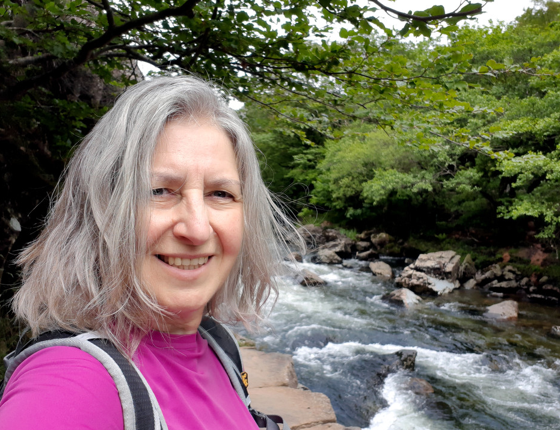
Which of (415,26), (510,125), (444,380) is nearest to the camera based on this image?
(415,26)

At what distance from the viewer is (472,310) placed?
34.4ft

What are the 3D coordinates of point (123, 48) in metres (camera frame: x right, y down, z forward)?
(-1.19, -1.26, 3.32)

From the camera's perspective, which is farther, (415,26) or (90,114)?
(90,114)

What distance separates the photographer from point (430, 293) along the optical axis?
1191cm

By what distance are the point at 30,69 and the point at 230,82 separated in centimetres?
191

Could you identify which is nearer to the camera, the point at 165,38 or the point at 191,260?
the point at 191,260

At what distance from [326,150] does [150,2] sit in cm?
1878

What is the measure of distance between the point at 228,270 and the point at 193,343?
0.68 ft

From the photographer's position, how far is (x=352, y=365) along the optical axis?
7139 millimetres

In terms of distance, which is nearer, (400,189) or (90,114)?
(90,114)

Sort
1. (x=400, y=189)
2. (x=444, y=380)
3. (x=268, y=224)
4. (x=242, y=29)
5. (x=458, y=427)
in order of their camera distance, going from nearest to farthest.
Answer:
(x=268, y=224)
(x=242, y=29)
(x=458, y=427)
(x=444, y=380)
(x=400, y=189)

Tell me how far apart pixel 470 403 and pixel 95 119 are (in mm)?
5929

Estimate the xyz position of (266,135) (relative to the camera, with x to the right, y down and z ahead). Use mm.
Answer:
(-537, -3221, 17739)

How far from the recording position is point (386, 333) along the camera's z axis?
8722 millimetres

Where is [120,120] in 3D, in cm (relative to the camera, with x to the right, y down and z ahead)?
(-37, -22, 102)

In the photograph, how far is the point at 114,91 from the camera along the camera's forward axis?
7.08 m

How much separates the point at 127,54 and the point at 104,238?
10.1 feet

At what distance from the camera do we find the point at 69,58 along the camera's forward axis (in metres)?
3.32

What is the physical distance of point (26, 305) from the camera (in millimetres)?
1014

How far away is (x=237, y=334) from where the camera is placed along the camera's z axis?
23.7 feet

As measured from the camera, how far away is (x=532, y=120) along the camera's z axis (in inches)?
427

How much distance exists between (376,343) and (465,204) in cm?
1030
